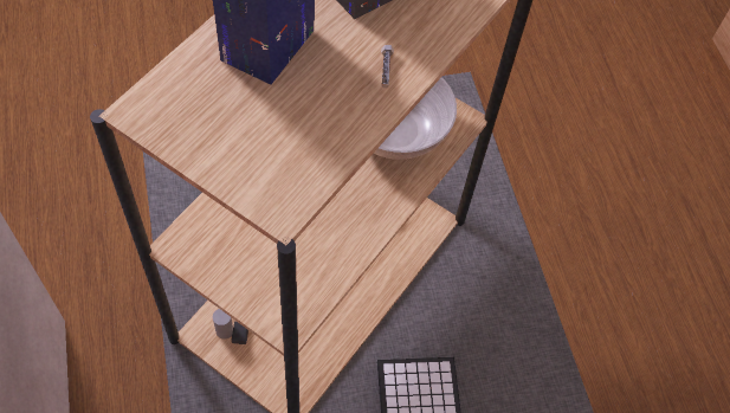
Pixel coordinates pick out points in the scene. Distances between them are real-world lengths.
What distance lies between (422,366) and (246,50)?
2.348ft

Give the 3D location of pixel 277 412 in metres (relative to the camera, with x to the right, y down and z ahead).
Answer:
(-0.142, 0.334, 1.415)

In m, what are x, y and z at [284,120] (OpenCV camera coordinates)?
(-0.088, -0.094, 0.949)

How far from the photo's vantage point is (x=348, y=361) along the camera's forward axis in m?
1.471

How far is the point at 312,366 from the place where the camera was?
4.785 feet

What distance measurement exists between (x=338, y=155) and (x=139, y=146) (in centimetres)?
21.4

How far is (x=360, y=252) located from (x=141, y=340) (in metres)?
1.353

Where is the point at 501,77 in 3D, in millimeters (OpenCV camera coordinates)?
(195, -185, 1258)

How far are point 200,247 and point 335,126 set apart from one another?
14.15 inches

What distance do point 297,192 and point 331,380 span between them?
0.624m

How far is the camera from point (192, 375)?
1.449 meters

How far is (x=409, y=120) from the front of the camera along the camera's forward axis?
4.396 feet

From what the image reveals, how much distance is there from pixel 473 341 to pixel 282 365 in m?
0.331

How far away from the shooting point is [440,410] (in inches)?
56.17

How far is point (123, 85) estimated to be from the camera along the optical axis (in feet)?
9.308

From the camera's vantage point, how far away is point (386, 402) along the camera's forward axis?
143.0 centimetres

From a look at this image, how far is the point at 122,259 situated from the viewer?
2.514 meters

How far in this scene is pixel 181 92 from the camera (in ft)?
3.149
